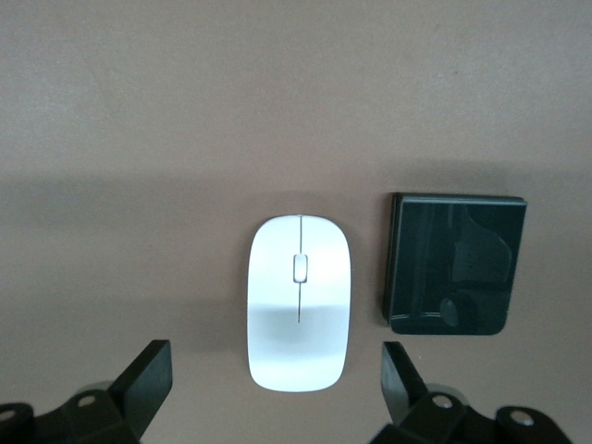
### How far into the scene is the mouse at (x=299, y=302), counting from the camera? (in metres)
About 0.194 m.

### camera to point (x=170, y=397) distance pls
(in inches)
About 9.2 in.

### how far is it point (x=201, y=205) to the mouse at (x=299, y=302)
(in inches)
About 3.1 in.

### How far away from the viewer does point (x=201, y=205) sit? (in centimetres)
It's 20.5 cm away.

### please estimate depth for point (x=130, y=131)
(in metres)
Roughly 0.195 m from the viewpoint.

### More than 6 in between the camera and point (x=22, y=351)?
Yes

